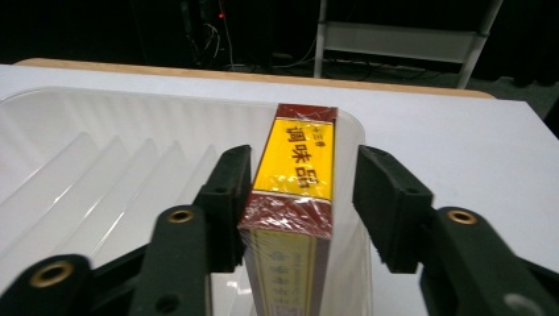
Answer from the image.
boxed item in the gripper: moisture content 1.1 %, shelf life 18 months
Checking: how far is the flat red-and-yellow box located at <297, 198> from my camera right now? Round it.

7 cm

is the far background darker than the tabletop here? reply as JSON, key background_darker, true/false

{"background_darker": true}

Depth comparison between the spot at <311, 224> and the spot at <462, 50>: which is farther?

the spot at <462, 50>

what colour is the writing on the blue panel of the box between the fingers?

That panel is yellow, not blue, and the writing on it is black.

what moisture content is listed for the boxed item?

1.1 %

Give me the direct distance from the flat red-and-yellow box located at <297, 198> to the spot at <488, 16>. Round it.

172 cm

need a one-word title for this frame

Gripping

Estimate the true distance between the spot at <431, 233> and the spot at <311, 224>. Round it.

3 cm

